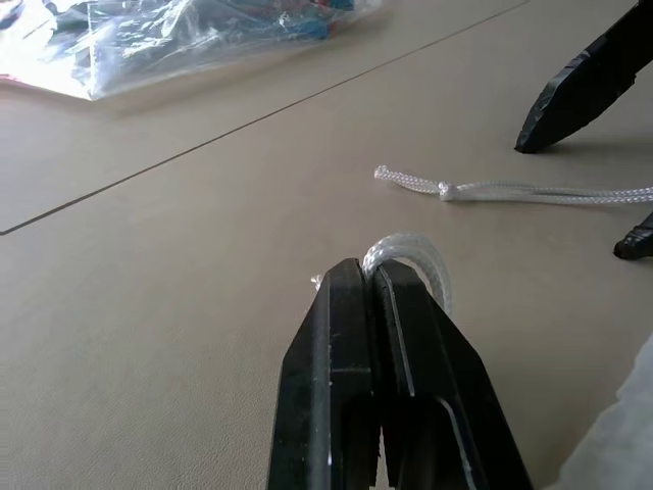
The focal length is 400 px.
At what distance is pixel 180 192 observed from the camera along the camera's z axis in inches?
8.50

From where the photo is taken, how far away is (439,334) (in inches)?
2.62

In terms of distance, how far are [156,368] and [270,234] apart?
3.04 inches

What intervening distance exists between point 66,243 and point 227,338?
0.10 m

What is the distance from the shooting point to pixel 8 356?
0.466 ft

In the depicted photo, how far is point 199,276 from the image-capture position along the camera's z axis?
17.0cm

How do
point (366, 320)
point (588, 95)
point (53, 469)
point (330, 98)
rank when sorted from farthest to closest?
1. point (330, 98)
2. point (588, 95)
3. point (53, 469)
4. point (366, 320)

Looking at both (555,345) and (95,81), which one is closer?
(555,345)

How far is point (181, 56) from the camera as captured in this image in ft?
0.94

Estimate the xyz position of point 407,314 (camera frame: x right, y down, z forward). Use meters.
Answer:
(0.014, 0.012, 0.069)

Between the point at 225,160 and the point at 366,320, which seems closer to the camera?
the point at 366,320

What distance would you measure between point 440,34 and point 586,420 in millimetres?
369

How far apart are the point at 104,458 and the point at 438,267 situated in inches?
4.53

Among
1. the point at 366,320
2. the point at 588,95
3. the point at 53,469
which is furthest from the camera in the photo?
the point at 588,95

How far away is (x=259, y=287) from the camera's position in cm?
16.4

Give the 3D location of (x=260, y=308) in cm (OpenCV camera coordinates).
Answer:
(-2.6, 2.4, 15.6)

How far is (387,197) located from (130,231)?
0.423ft

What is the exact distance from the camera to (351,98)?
29.3cm

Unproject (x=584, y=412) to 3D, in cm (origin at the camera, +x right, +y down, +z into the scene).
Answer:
(8.1, 5.3, 12.4)

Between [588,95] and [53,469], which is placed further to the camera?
[588,95]

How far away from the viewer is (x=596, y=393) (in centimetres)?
12.8

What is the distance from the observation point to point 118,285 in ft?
0.55
